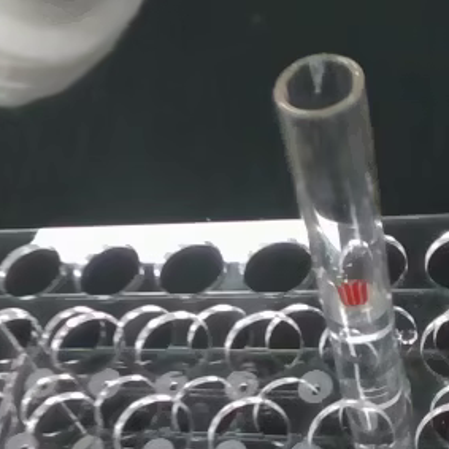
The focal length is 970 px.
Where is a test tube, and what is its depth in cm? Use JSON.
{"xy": [319, 97], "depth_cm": 17.4}
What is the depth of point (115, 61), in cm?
42.5
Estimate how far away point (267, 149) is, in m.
0.37
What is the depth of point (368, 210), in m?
0.19
